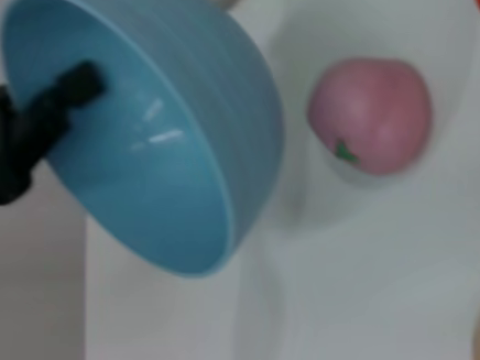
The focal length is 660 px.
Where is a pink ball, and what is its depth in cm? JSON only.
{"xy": [371, 111], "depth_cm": 31.4}
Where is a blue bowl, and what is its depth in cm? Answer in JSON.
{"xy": [170, 159], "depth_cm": 40.7}
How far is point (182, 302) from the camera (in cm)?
57.2
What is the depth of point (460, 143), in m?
0.313
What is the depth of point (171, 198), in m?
0.404
